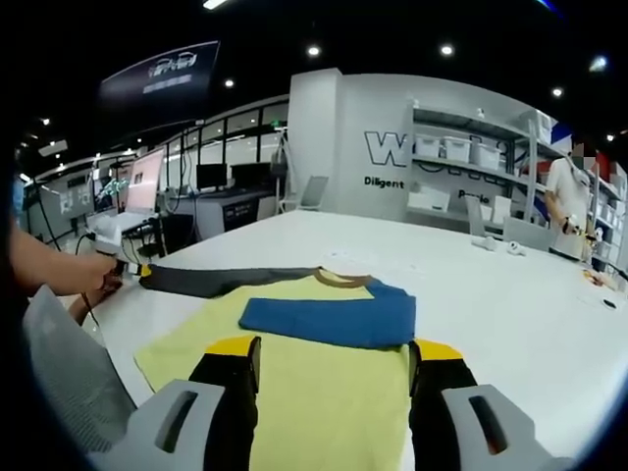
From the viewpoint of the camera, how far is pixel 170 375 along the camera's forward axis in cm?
17.9

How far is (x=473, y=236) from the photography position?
900mm

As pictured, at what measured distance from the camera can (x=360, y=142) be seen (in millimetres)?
2517

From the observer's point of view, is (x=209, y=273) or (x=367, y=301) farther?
(x=209, y=273)

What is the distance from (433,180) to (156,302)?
2.808 meters

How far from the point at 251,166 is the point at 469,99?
370.4 cm

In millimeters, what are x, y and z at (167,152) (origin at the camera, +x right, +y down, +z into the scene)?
(-4918, -2912, 4607)

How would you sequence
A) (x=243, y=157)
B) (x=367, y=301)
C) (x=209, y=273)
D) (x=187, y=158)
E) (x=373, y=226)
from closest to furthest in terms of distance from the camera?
(x=367, y=301)
(x=209, y=273)
(x=373, y=226)
(x=243, y=157)
(x=187, y=158)

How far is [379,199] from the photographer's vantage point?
104.54 inches

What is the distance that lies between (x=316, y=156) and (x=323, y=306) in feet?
8.208

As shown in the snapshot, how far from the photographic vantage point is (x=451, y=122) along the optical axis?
5.737 ft

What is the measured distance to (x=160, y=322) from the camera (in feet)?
0.880

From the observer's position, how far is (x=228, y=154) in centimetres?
387.5

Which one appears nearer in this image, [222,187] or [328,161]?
[328,161]

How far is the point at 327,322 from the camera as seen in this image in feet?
1.058

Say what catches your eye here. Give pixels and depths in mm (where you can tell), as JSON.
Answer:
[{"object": "standing person", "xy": [569, 206]}, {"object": "blue sleeve", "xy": [329, 315], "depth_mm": 340}, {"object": "grey sleeve", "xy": [211, 281], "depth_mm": 428}]

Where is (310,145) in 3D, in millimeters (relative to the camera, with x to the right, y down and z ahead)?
(-190, -1311, 2500)

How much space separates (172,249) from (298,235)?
2.446 meters
